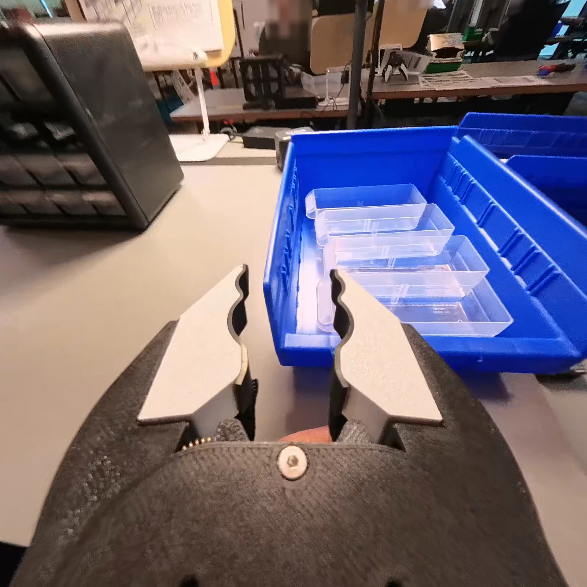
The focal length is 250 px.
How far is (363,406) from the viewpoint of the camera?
0.068 meters

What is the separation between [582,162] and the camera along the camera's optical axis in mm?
341

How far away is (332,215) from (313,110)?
152.6 centimetres

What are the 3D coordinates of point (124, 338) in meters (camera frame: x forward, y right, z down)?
(0.250, -0.172, 0.046)

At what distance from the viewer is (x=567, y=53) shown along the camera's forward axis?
123.37 inches

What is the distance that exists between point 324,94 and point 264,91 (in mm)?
397

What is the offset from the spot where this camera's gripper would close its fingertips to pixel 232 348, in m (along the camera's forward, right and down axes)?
(-0.072, -0.019, 0.033)

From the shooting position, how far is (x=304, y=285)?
0.923 feet

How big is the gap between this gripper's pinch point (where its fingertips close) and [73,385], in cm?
22.8

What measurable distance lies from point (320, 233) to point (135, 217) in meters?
0.266

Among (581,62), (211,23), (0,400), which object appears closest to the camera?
(0,400)

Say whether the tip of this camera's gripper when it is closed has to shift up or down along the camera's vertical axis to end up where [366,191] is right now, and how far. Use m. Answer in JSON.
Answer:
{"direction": "up", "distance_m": 0.130}

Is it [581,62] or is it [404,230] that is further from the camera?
[581,62]

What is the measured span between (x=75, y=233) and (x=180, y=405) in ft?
1.510

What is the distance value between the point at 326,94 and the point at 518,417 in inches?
78.00

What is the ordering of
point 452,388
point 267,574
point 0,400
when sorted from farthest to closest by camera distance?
point 0,400
point 452,388
point 267,574

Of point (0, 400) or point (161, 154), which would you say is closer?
point (0, 400)

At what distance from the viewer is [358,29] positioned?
1.600ft

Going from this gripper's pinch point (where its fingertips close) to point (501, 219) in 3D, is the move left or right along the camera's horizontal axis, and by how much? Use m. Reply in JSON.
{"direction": "right", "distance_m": 0.195}

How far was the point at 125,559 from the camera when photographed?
0.127 feet

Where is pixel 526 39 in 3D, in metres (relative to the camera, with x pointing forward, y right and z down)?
(2.557, 2.424, -2.640)

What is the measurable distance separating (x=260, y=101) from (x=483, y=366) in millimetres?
1914

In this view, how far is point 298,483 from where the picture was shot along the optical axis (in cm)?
4.8

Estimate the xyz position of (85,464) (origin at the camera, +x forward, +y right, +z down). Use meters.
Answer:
(0.053, -0.044, 0.037)

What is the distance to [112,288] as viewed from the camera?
0.298m

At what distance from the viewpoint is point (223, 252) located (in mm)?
333

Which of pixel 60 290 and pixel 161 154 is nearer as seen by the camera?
pixel 60 290
